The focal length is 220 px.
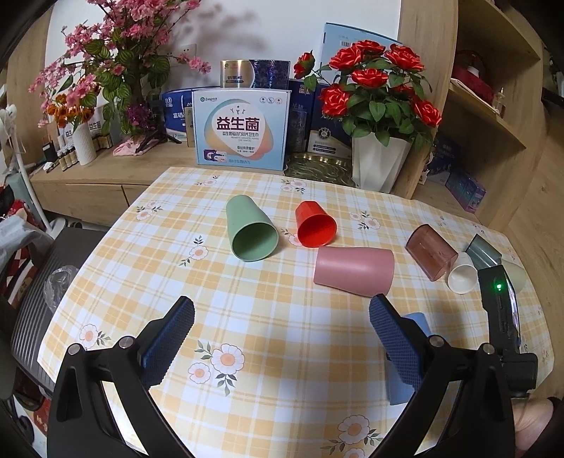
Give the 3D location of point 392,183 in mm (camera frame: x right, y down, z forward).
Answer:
(317, -142, 543)

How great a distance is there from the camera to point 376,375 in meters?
0.208

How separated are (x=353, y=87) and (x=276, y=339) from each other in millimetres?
472

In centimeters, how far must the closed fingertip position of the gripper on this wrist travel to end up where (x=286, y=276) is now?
18.8

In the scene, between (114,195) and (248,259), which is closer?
(248,259)

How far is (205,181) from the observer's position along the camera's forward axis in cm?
49.5

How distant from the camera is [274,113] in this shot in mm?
504

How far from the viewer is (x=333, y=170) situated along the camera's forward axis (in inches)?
25.94

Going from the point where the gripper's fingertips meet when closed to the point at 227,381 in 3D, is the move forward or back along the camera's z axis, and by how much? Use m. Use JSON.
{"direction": "forward", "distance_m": 0.066}

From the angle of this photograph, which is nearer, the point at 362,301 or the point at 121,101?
the point at 362,301

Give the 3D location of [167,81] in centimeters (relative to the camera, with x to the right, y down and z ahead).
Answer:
(-48.9, -65.9, 66.9)

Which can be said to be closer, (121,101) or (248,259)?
(248,259)

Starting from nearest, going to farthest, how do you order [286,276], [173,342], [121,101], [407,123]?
[173,342] < [286,276] < [407,123] < [121,101]

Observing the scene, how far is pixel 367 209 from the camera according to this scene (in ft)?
1.538

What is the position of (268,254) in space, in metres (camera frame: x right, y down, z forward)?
(-0.019, 0.031, 0.332)

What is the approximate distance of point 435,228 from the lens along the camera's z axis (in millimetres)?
447

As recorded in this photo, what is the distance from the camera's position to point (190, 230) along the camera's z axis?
36.6 cm

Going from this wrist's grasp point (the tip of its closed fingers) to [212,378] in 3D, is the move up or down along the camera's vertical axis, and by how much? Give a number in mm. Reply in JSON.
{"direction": "down", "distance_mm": 129}

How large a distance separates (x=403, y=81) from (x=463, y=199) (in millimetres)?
603

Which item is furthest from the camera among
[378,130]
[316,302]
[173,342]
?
[378,130]

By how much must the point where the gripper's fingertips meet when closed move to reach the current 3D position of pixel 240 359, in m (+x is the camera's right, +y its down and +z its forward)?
(-0.046, 0.111, 0.088)

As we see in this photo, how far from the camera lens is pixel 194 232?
14.30 inches

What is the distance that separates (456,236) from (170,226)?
676 mm

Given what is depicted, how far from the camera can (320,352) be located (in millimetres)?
233

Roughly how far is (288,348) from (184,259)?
0.207m

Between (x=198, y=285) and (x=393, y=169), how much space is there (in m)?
0.521

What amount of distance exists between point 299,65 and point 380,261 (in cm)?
47.0
